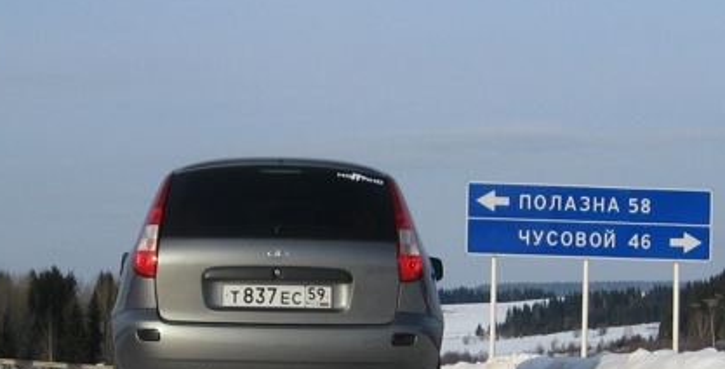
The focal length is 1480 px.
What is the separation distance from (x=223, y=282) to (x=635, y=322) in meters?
57.6

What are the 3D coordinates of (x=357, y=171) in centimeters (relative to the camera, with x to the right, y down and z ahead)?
(-4, -9, 1065)

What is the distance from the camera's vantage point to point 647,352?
14253 mm

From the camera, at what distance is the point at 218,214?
10.3 m

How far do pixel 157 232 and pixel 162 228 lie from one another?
52 mm

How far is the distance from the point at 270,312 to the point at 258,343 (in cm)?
24

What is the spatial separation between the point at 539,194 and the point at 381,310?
13698mm

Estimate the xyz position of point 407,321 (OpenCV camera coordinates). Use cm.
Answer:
(30, 92, 999)

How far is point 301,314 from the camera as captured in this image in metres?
9.86

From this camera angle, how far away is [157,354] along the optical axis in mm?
9792

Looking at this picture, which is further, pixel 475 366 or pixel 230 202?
pixel 475 366

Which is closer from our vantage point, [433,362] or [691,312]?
[433,362]

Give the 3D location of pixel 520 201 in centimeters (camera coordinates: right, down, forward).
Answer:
(249, 27, 2347)

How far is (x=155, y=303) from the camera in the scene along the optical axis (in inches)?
389

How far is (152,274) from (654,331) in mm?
39338

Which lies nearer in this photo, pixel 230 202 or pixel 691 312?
pixel 230 202

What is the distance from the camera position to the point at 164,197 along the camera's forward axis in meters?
10.3

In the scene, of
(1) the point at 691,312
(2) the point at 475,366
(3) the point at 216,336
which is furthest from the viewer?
(1) the point at 691,312

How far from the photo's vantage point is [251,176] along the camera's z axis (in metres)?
10.5

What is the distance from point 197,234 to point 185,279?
363 millimetres

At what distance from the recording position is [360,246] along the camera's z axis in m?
10.0

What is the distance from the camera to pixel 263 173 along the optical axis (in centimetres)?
1055

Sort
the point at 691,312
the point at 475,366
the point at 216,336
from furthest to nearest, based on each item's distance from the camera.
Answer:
1. the point at 691,312
2. the point at 475,366
3. the point at 216,336
